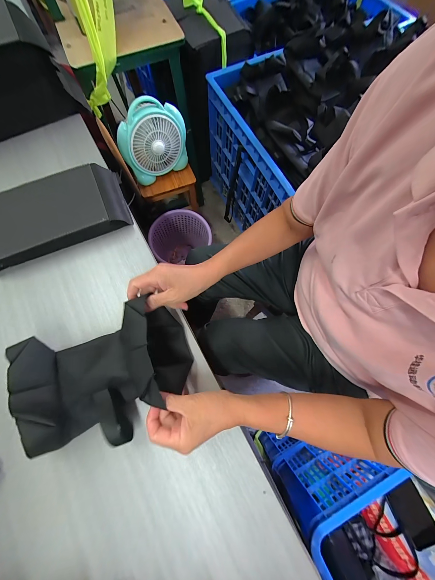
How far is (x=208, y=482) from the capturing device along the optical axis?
0.34 meters

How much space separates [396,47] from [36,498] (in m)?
1.63

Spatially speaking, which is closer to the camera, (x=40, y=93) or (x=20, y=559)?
(x=20, y=559)

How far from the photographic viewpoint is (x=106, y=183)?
46.4 centimetres

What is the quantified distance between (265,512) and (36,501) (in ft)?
1.13

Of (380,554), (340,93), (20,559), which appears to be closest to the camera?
(20,559)

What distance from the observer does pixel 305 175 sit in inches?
27.86

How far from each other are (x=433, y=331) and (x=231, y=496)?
345 millimetres

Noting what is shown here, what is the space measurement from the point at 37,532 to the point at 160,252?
956mm

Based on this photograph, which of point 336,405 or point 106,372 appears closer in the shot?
point 106,372

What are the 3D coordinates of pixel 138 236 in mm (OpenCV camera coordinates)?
(-168, -112, 456)

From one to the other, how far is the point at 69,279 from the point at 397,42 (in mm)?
1376

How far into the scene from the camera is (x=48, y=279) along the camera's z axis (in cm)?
42.1

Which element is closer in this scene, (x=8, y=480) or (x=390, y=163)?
(x=390, y=163)

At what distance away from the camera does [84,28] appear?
0.58m

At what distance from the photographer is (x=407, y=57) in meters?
0.19

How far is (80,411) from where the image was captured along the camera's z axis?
317mm

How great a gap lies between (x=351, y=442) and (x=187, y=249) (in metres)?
1.08

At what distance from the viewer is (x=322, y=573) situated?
412mm

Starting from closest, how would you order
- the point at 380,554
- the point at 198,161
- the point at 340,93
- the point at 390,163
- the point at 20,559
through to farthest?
the point at 390,163 < the point at 20,559 < the point at 380,554 < the point at 340,93 < the point at 198,161

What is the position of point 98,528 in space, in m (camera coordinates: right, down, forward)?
(-0.174, 0.347, 0.312)

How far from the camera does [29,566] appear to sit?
299mm

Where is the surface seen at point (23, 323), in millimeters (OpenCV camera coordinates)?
(-368, 64, 398)
